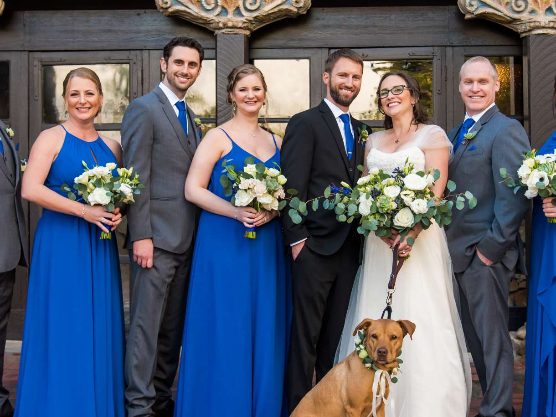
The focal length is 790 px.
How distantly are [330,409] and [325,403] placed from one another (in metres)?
0.04

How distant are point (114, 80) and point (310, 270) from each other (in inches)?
148

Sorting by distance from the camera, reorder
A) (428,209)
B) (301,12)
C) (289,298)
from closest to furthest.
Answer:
(428,209) → (289,298) → (301,12)

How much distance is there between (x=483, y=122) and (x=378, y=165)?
64 cm

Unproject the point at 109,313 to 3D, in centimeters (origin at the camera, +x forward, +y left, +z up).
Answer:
(449, 94, -59)

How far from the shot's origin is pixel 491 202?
4.26 meters

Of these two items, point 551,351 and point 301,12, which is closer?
point 551,351

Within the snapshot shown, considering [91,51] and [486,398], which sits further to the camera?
[91,51]

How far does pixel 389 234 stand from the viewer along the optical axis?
13.1 feet

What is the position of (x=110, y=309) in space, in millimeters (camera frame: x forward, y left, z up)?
(4501, 938, -563)

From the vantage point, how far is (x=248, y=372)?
173 inches

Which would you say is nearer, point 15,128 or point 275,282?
point 275,282

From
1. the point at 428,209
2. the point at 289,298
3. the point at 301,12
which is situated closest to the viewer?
the point at 428,209

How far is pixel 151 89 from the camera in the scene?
7.19m

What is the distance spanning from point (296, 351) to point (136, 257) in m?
1.03

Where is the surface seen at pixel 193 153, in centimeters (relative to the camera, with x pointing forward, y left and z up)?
(458, 49, 32)

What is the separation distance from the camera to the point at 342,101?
14.1ft

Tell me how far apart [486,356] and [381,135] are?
136 centimetres

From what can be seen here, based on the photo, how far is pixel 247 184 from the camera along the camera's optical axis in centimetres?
412

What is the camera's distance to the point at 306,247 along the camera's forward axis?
4259mm

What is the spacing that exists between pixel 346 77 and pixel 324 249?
3.07 feet

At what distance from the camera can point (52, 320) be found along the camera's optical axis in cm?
439

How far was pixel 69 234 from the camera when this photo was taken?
4400mm
